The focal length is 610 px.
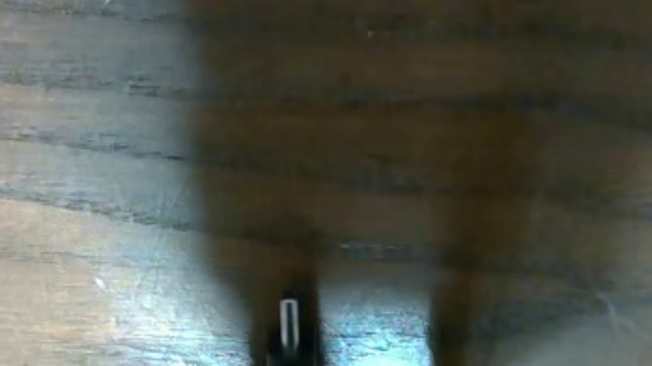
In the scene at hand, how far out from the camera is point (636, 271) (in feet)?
0.249

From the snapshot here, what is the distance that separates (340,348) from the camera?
8.7 centimetres

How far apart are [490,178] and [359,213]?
0.017 m

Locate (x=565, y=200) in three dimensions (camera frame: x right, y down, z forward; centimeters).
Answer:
(2.9, 0.2, 7.4)

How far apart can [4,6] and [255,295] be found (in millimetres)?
47

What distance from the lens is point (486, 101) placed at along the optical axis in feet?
0.230

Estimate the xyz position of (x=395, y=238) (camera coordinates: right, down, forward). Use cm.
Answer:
(0.9, 0.7, 7.8)

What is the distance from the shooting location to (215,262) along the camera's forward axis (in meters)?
0.083

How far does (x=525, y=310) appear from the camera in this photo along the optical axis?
0.264 feet

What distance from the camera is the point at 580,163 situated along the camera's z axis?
0.072m

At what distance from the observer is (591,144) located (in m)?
0.070

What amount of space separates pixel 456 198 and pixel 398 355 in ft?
0.085

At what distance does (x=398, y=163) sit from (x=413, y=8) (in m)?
0.018

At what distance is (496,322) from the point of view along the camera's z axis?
3.22 inches

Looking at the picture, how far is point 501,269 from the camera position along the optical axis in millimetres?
78

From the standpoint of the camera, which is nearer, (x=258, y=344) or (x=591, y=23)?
(x=591, y=23)

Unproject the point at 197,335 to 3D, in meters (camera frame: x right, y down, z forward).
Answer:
(-0.019, 0.023, 0.089)

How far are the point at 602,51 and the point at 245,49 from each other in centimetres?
3.9
